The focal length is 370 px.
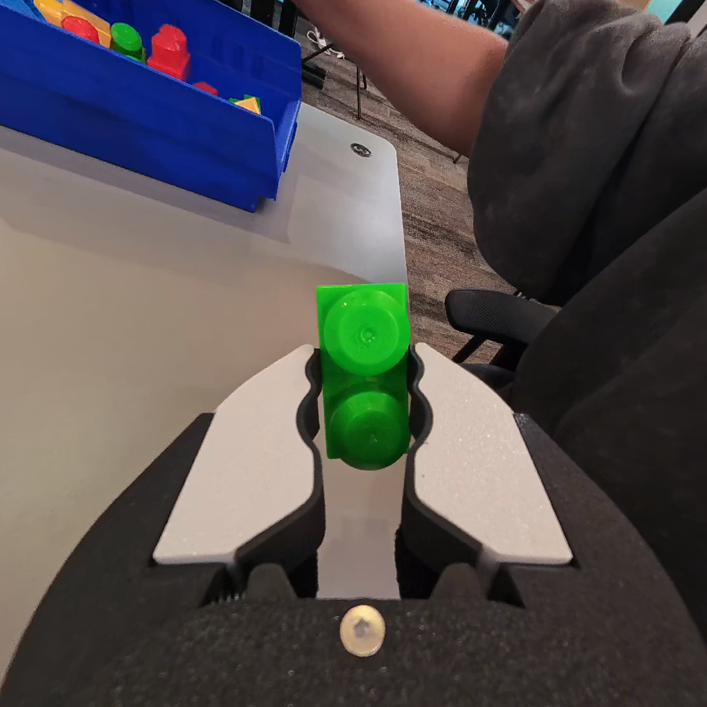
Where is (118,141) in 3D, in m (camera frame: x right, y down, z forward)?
(-0.212, -0.191, 0.354)

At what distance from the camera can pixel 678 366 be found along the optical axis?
0.266 m

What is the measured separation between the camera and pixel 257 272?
36.1 cm

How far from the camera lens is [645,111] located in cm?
28.9

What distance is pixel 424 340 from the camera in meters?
1.457

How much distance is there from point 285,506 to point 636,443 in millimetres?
319

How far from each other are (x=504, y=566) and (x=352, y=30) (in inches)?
18.65

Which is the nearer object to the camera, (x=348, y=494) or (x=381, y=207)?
(x=348, y=494)

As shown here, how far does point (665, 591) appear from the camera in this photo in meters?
0.053

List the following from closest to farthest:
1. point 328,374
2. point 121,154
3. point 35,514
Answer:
point 328,374
point 35,514
point 121,154

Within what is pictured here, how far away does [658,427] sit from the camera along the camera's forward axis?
10.48 inches

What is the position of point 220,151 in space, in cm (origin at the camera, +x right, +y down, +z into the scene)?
(-12.1, -18.3, 35.2)

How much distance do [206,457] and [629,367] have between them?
345mm

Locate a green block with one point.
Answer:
[363,376]

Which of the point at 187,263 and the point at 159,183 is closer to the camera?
the point at 187,263

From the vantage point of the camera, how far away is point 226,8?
43.7 cm

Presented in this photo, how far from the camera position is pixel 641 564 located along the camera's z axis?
56mm

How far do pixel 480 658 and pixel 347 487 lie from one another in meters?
0.232
